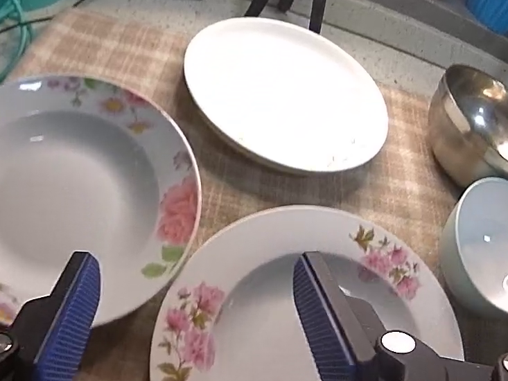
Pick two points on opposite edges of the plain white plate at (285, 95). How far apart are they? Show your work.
Real span ≈ 18.0 cm
Opposite edges: (185, 50), (384, 143)
Apparent span = sqrt((384 - 185)^2 + (143 - 50)^2) = 220 px
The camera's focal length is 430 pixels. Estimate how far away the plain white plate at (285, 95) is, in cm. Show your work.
Distance = focal length * real span / apparent span = 430 * 18.0 / 220 = 35.2 cm
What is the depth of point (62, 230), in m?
0.260
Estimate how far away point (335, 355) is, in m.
0.079
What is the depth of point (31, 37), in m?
0.380
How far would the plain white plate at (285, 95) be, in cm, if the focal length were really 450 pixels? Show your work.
Distance = focal length * real span / apparent span = 450 * 18.0 / 220 = 36.8 cm
